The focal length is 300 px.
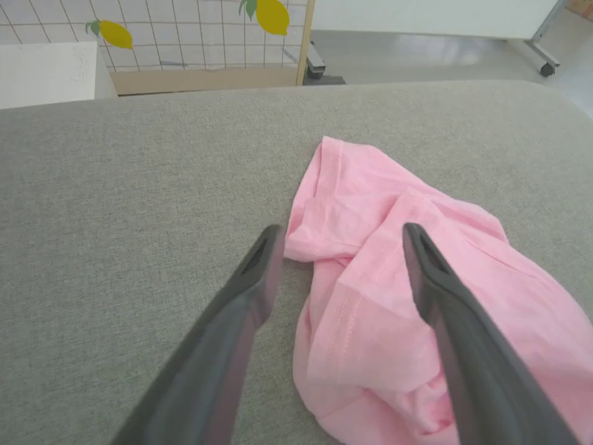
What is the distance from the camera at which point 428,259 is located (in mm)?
88

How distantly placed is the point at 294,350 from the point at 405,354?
0.242 ft

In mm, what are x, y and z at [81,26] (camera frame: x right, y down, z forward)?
(-428, -390, 616)

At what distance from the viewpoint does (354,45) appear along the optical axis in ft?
3.48

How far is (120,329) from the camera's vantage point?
7.07 inches

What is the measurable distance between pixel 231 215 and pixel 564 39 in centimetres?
236.2

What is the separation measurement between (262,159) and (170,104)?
0.348ft

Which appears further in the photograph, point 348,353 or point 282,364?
point 282,364

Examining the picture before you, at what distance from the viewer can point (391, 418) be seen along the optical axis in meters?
0.15

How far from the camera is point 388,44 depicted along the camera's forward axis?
1.10m

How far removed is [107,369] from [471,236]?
0.22 m

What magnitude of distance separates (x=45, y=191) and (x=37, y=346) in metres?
0.10

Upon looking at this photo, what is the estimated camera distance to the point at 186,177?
9.41 inches

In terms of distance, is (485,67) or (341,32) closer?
(341,32)

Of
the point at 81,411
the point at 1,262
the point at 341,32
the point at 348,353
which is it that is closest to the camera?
the point at 348,353

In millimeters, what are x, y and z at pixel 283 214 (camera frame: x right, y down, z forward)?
(-9, -6, 231)

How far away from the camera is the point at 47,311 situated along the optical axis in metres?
0.18

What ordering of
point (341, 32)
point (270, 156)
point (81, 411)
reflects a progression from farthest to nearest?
1. point (341, 32)
2. point (270, 156)
3. point (81, 411)

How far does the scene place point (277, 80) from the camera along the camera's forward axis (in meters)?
0.84

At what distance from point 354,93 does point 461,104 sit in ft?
0.47

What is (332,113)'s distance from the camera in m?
0.31

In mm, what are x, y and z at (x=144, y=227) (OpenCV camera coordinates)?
(-101, 3, 213)

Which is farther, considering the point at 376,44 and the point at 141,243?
the point at 376,44
